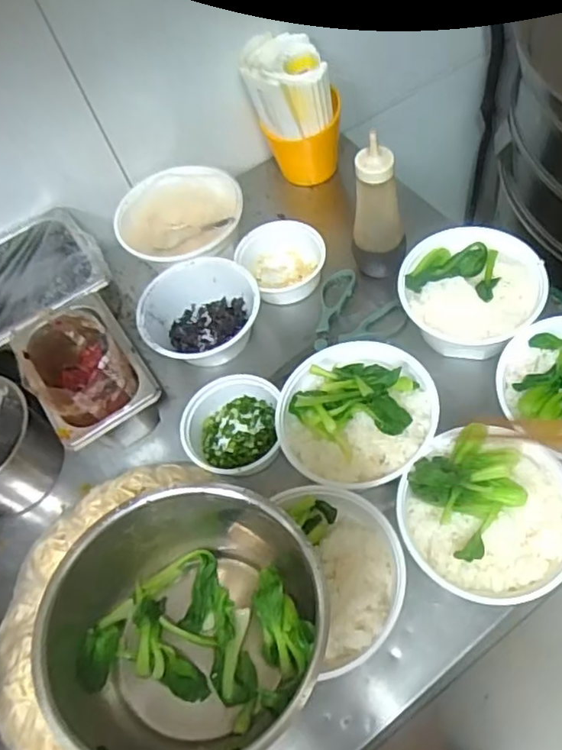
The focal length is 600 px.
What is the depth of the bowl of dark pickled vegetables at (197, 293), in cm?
75.9
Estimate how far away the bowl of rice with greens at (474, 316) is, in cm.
71.5
